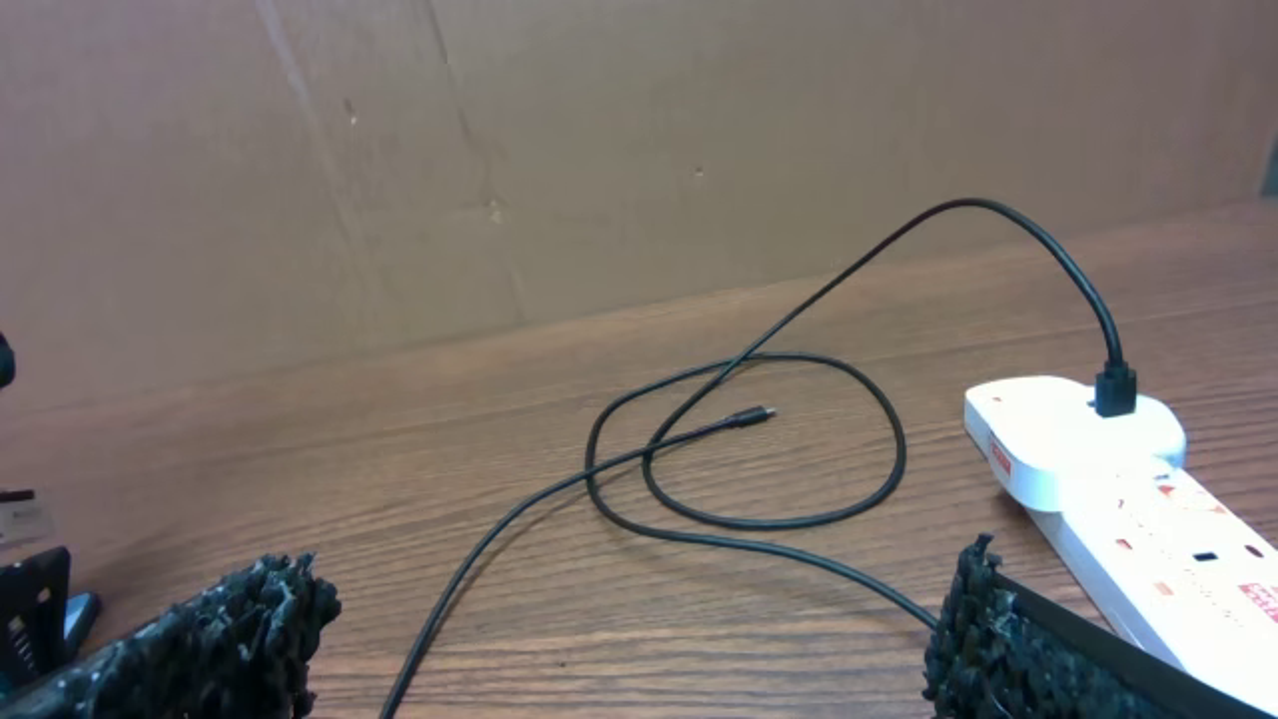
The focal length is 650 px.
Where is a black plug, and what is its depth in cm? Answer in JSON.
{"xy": [1115, 380], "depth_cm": 26.8}
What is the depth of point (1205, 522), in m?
0.258
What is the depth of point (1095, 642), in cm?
6.7
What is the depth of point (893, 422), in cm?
38.8
